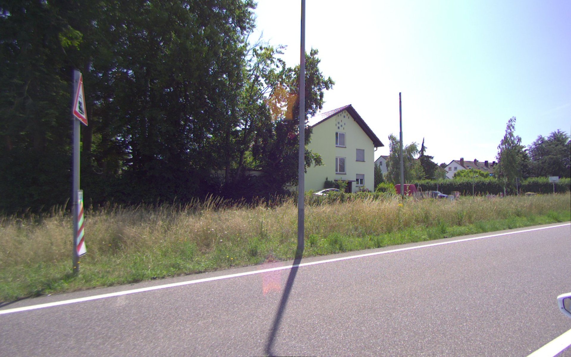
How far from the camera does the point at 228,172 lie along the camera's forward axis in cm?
2010

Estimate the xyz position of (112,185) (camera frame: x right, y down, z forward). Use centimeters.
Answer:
(-942, 24, 1572)

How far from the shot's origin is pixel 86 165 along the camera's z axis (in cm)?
1537

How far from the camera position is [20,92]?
13847 mm

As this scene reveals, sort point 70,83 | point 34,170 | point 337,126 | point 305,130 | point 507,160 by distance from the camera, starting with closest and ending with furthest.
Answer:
point 70,83
point 34,170
point 305,130
point 337,126
point 507,160

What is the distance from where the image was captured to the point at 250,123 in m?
18.7

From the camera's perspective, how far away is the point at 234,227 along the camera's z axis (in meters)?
7.59

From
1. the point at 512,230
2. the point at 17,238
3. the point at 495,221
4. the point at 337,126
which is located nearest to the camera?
the point at 17,238

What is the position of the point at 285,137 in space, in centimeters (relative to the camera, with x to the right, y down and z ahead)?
(-19, -307, 2198)

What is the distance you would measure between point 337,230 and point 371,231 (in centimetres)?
119

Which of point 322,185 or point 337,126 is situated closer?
point 322,185

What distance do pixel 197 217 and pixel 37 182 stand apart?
39.1 ft

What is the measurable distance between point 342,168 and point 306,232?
25.7 m

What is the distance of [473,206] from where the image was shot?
41.1 feet

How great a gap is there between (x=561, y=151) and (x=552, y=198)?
2077 inches

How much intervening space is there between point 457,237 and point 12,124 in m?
17.6

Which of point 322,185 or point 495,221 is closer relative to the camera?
point 495,221

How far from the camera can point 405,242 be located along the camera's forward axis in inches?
291

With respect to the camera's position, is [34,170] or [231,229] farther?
[34,170]

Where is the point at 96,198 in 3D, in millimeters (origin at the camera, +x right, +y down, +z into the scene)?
(-10148, 904, 15563)

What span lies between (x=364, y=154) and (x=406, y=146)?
2758 cm

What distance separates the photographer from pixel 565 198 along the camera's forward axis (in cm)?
1759

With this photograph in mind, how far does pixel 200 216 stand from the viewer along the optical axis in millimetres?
7180
